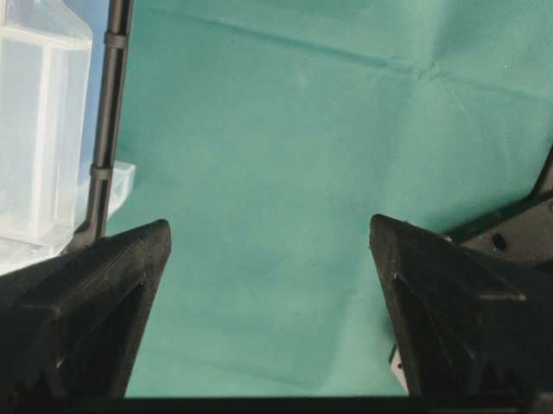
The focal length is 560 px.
Q: Compute the depth of the surface at <517, 62> in camera coordinates.
A) 0.070 metres B) 0.116 metres C) 0.318 metres D) 0.192 metres
A: C
Q: Compute the depth of the surface at <268, 306> in camera coordinates.
A) 0.194 metres B) 0.394 metres
A: B
Q: Compute the depth of the surface at <200, 185> in camera coordinates.
A) 1.622 metres B) 0.362 metres C) 0.767 metres D) 0.171 metres
A: B
